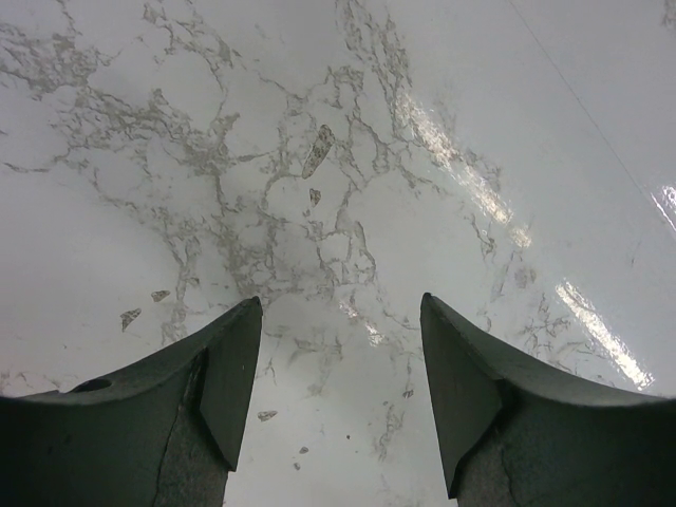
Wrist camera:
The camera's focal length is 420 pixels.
<question>Depth to the point at (507, 267), please. (in cm) Tell me briefly.</question>
<answer>Maybe 23cm.</answer>
<question>Where along the depth axis is the point at (524, 438), counting from the camera, in cm? Tell me briefly.</question>
<answer>Maybe 6cm.</answer>
<question>What's the spatial distance between the point at (66, 120) and the point at (507, 267), in cm? Tell me briefly.</question>
<answer>About 23cm apart.</answer>
<question>For the log: distance between the point at (524, 438) and the point at (200, 217), in cm? Tell me briefly.</question>
<answer>Best guess: 17cm.</answer>
<question>From where this photo was taken, how far away is the point at (156, 485), in cm? Tell me briefly.</question>
<answer>Roughly 7cm from the viewpoint.</answer>
<question>Tell me the distance from the camera to the point at (243, 43). (in cm) Tell me briefly.</question>
<answer>18cm or so.</answer>
<question>Roughly how far is the point at (156, 485) from the point at (132, 297) in the actual scene, in cm? Answer in a sentence.</question>
<answer>It comes to 15cm.</answer>
